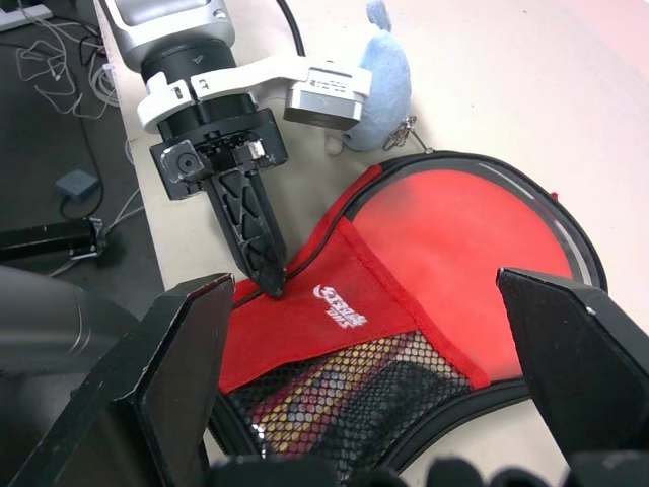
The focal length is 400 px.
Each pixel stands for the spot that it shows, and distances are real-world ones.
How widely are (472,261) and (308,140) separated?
14.8 centimetres

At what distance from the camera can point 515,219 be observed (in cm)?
28.7

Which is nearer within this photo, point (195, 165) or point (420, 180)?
point (195, 165)

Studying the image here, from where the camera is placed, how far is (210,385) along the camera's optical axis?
0.083 m

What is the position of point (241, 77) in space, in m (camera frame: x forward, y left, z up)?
(0.192, 0.037, 0.079)

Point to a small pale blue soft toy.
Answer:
[380, 85]

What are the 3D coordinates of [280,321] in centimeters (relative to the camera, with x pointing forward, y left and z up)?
(20.8, 2.0, -4.1)

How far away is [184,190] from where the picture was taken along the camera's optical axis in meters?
0.199

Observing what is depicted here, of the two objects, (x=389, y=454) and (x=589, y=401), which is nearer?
(x=589, y=401)

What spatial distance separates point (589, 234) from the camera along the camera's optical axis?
1.028ft

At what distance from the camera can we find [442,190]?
28.9cm

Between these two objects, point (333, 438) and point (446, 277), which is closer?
point (333, 438)

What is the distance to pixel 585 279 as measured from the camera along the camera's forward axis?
271mm

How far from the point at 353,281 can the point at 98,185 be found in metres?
1.093

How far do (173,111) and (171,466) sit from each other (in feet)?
0.540

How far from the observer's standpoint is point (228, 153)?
204 millimetres

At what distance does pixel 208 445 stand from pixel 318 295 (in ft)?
0.296

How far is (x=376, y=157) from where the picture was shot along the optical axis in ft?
1.019

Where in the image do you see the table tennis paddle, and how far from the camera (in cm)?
(477, 228), 27.7 cm
